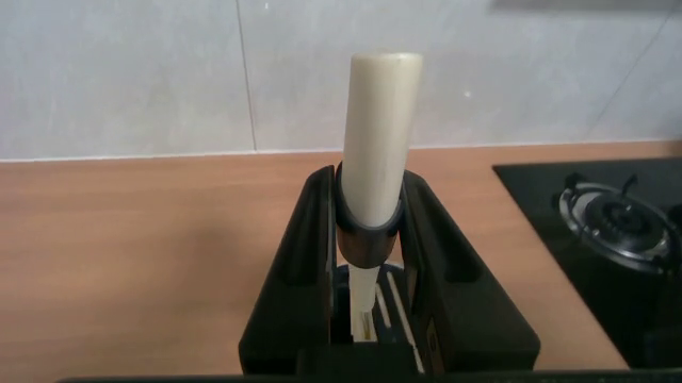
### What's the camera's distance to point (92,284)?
The camera is 45.9 centimeters from point (92,284).

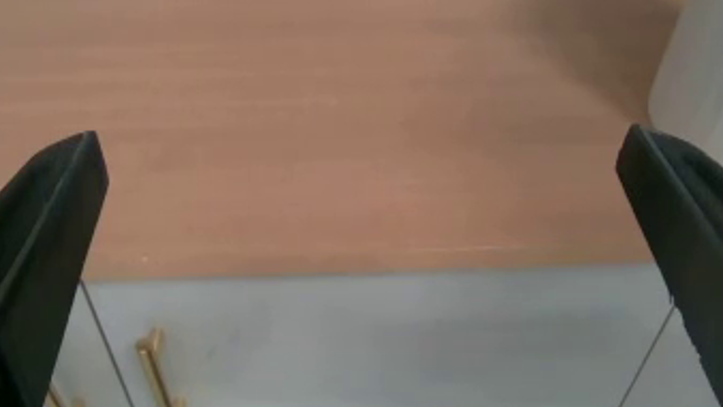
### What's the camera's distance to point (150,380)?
The camera is 48.2 centimeters from point (150,380).

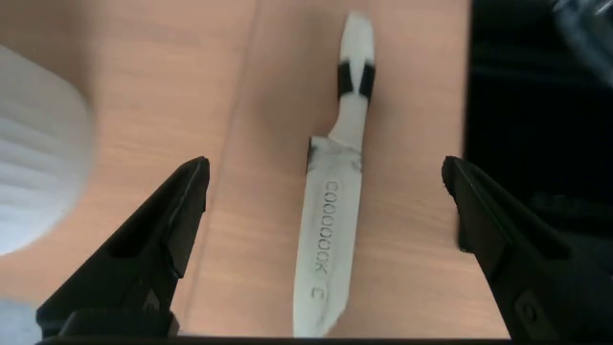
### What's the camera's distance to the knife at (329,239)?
The camera is 21.0 centimeters from the knife at (329,239).

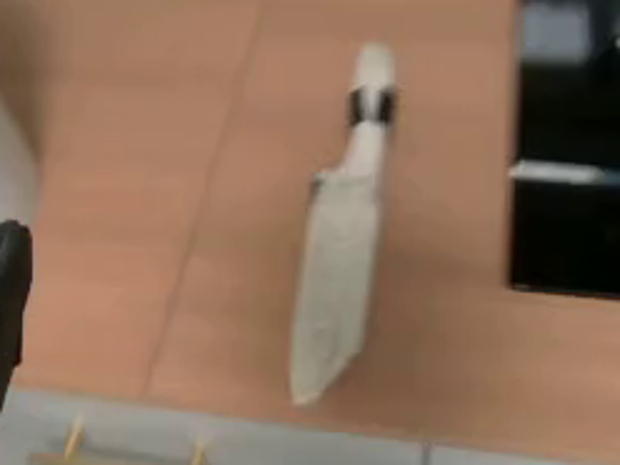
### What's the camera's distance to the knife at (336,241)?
The camera is 44.7 centimeters from the knife at (336,241).

